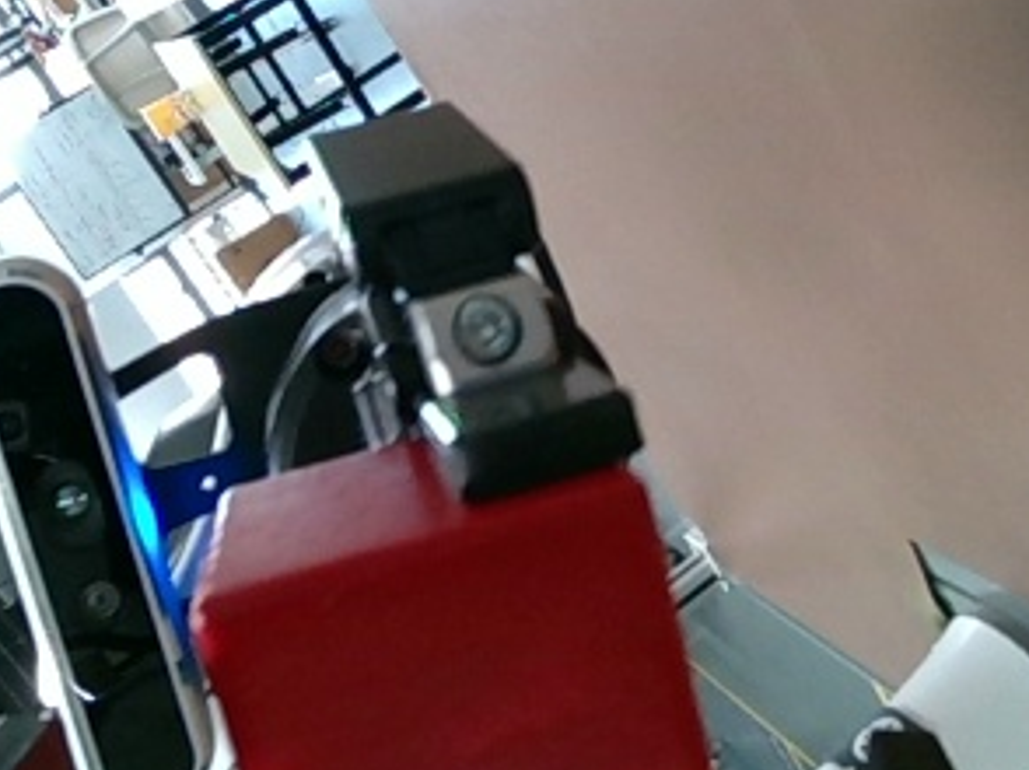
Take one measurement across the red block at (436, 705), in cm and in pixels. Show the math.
Real size ~ 4.8 cm
Opposite edges: (243, 762), (676, 635)
Size in the image = sqrt((676 - 243)**2 + (762 - 635)**2) = 451 px
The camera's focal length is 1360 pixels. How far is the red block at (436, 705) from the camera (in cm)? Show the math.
Distance = focal length * real size / size in the image = 1360 * 4.8 / 451 = 14.5 cm
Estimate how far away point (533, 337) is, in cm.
16.4
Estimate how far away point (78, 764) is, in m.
0.250
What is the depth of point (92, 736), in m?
0.249
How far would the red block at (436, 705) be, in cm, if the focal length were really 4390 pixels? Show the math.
Distance = focal length * real size / size in the image = 4390 * 4.8 / 451 = 46.7 cm
